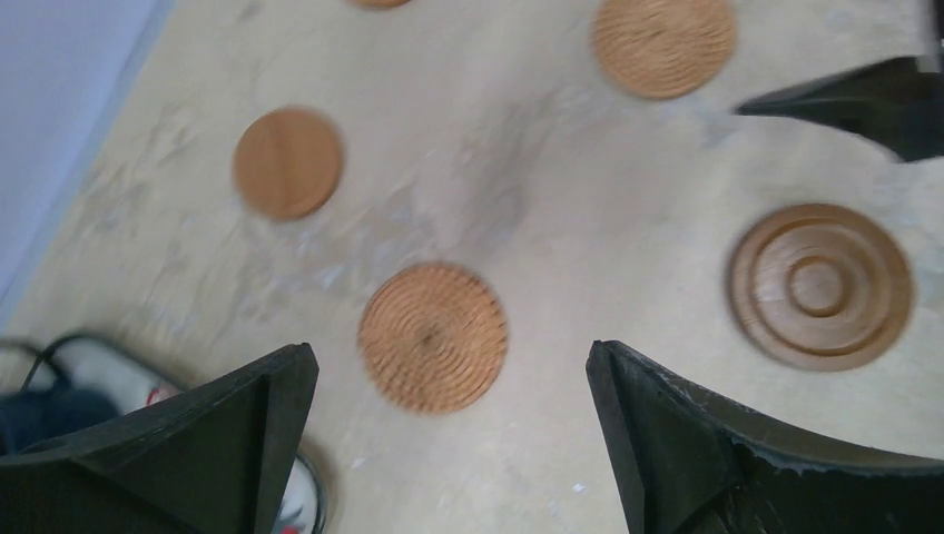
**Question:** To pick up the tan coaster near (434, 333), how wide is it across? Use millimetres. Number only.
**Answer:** 107

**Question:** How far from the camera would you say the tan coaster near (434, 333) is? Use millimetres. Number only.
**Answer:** 345

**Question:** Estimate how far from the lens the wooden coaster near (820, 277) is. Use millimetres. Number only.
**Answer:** 314

